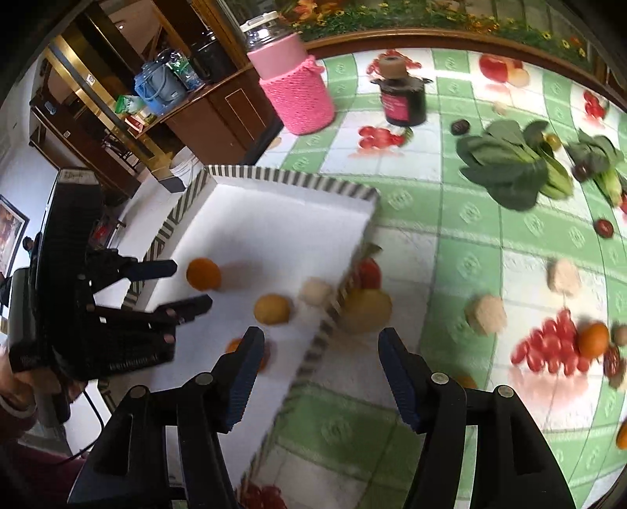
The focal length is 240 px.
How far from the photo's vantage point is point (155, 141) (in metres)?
1.316

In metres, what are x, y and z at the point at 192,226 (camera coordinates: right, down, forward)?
(-0.159, -0.054, 0.269)

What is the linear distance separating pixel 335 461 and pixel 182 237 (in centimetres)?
28.7

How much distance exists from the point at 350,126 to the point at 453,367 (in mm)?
300

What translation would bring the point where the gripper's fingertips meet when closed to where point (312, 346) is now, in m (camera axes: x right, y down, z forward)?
(-0.005, 0.012, 0.016)

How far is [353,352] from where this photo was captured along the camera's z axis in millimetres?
168

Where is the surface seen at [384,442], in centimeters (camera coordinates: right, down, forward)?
(4.5, 12.0, 13.2)

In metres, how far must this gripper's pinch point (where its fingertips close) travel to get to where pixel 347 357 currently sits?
0.051

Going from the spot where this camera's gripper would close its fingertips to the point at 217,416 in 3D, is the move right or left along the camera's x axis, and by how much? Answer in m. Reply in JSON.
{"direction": "left", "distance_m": 0.034}

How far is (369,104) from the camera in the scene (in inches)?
11.57

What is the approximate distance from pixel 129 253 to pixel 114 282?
2397 mm

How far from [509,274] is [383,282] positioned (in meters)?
0.107

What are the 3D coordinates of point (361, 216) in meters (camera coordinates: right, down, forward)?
(0.037, -0.047, 0.209)

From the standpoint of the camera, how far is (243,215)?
9.85 inches

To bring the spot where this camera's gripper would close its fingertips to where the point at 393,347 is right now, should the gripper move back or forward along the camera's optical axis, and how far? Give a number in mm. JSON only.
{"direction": "back", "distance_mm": 35}

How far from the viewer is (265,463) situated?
0.146m

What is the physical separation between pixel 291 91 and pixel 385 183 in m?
0.165

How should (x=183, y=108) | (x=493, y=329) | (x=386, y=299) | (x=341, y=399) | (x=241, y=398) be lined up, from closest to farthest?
1. (x=241, y=398)
2. (x=493, y=329)
3. (x=341, y=399)
4. (x=386, y=299)
5. (x=183, y=108)

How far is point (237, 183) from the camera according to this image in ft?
0.859

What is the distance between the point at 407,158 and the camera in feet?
0.741

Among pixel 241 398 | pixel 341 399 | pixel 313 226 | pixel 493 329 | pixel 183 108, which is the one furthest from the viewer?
pixel 183 108

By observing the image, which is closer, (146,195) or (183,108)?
(183,108)

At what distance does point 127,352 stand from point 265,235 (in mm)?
165

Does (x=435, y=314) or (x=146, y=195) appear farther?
(x=146, y=195)

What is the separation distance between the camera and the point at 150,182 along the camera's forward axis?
7.964 feet

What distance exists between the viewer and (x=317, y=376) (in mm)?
168

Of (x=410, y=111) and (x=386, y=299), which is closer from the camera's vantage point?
(x=386, y=299)
